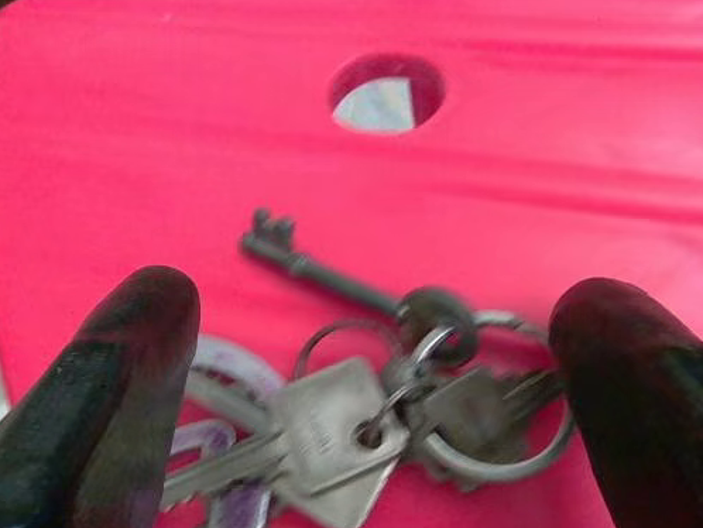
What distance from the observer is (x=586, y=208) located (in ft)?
0.426

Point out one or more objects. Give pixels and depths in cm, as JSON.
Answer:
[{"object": "keys", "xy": [370, 414], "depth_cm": 10.5}]

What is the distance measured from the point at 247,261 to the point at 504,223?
0.061 meters

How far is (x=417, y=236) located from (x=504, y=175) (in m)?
0.026

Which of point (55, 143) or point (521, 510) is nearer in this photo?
point (521, 510)

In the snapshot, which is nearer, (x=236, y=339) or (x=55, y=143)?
(x=236, y=339)

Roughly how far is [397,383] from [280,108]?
90mm

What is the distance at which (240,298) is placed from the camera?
13.3 centimetres

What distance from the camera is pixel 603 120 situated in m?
0.141

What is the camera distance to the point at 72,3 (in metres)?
0.203

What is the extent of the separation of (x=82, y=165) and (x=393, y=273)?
3.91 inches

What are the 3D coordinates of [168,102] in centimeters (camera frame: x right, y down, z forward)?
(-5.5, -4.8, 17.1)

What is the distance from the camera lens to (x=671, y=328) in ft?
0.251

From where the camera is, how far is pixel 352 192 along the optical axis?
14.3 centimetres

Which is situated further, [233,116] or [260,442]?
[233,116]

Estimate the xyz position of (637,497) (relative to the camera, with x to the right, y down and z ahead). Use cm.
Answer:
(3.6, 3.0, 7.3)

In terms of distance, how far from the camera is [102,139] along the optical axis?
0.554 ft

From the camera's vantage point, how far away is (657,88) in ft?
0.467
